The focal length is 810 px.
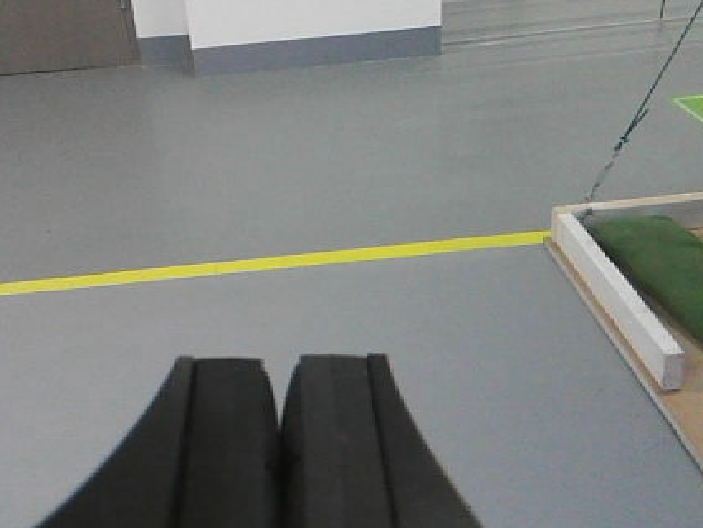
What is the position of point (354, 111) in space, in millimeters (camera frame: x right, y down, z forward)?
(11, -493, 2623)

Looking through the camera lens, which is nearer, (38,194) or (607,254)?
(607,254)

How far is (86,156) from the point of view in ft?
7.993

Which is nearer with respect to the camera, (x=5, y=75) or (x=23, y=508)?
(x=23, y=508)

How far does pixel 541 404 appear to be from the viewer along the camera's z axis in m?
1.424

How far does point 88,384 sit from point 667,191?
1.448 metres

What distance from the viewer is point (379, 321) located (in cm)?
163.8

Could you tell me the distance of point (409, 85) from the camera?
9.161 feet

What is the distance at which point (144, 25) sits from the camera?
10.260 feet

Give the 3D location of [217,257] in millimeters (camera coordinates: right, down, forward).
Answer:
(-312, -15, 1888)

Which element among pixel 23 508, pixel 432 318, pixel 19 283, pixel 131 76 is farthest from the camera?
pixel 131 76

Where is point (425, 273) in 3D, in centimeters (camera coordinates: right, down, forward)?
(15.8, 2.0, 178.2)

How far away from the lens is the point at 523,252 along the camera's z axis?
183.9cm

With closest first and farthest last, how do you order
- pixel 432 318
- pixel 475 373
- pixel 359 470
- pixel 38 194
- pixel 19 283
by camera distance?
1. pixel 359 470
2. pixel 475 373
3. pixel 432 318
4. pixel 19 283
5. pixel 38 194

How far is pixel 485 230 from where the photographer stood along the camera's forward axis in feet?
6.338

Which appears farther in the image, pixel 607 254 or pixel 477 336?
pixel 607 254

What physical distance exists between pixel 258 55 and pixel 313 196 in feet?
3.589

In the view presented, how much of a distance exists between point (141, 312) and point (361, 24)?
1694 mm

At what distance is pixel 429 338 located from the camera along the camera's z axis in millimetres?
1589

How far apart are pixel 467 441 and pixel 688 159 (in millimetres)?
1246

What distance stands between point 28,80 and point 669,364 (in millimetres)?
2626

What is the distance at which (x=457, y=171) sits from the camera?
7.261ft

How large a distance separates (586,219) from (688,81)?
1.169 m
